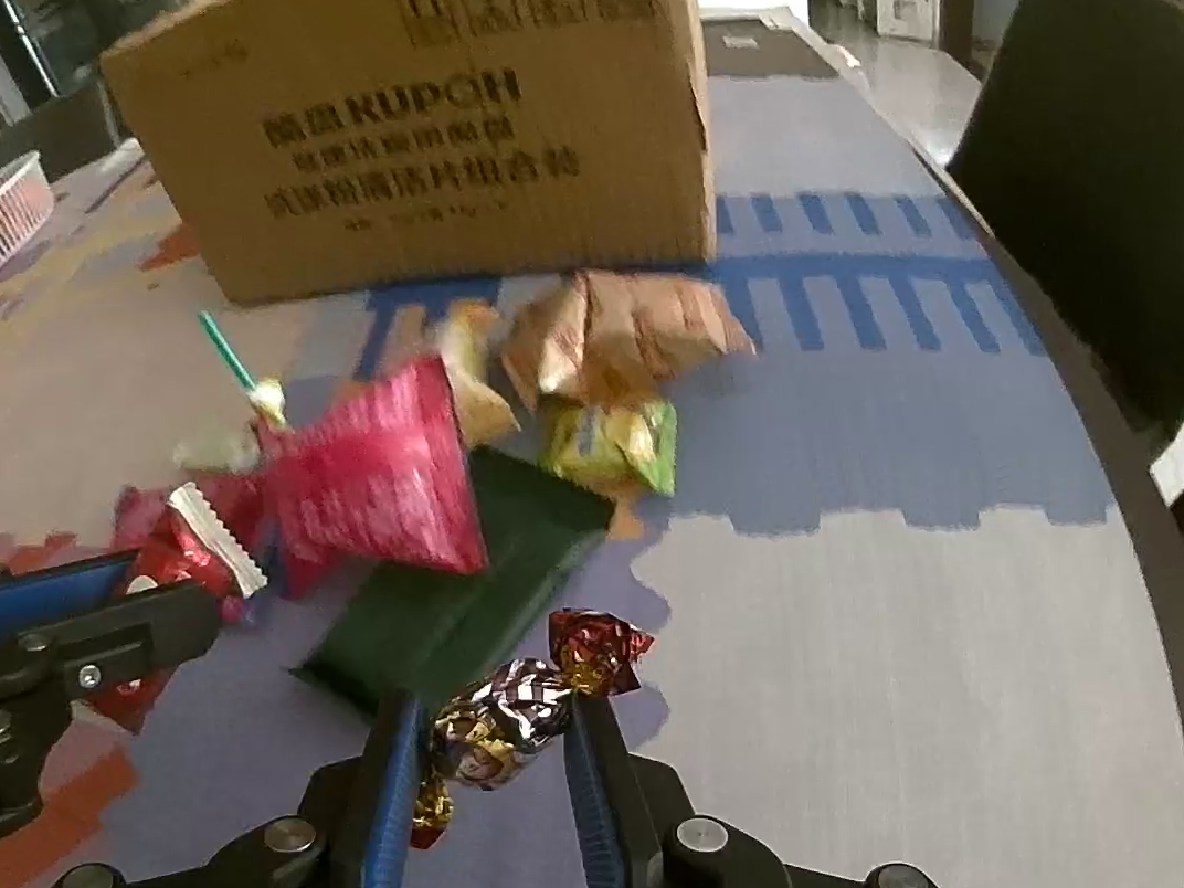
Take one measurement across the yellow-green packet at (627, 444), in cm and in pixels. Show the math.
Real span ≈ 3.9 cm
Opposite edges: (545, 440), (674, 447)
Span in pixels = √((674 - 545)² + (447 - 440)²) = 129 px
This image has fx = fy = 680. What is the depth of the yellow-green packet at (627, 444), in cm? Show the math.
Depth = focal length × real span / span in pixels = 680 × 3.9 / 129 = 20.6 cm
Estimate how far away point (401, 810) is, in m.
0.087
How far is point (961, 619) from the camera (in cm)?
14.8
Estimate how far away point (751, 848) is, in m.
0.070
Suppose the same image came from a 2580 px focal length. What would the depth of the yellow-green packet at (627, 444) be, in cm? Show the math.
Depth = focal length × real span / span in pixels = 2580 × 3.9 / 129 = 78.0 cm
